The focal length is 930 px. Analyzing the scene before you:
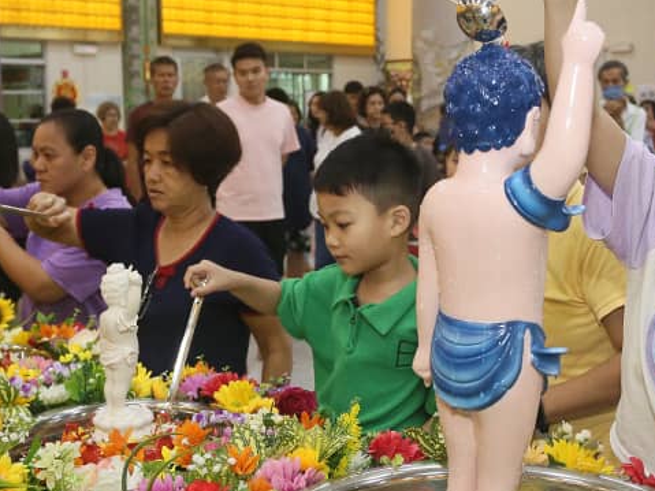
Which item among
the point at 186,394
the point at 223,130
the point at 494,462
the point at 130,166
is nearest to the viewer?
the point at 494,462

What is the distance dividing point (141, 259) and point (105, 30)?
28.1 ft

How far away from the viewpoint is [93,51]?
1030 centimetres

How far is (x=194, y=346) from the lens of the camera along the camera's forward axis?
7.34 ft

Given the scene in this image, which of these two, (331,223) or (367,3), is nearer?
(331,223)

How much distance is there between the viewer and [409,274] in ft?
5.71

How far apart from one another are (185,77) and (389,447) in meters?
10.3

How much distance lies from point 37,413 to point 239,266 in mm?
719

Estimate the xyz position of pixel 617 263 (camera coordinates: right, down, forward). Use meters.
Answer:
(0.53, 0.03, 1.67)

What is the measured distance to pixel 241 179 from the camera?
5125 millimetres

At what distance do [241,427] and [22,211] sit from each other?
85cm

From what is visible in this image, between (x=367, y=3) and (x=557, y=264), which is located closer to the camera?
(x=557, y=264)

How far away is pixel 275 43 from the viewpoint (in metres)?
11.7

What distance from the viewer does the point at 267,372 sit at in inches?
87.4

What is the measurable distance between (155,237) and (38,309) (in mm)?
577

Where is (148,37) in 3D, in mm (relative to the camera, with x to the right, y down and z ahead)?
(-1989, -2320, 10606)

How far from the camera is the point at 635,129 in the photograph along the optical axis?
14.2ft

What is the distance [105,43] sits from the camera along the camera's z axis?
10422 millimetres

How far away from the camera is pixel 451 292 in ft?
2.86

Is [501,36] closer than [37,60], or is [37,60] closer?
[501,36]

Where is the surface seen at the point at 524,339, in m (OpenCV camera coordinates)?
(0.18, 0.09, 0.86)

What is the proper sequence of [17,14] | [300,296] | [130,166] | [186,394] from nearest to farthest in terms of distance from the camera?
[186,394]
[300,296]
[130,166]
[17,14]

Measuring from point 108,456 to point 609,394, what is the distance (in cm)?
86
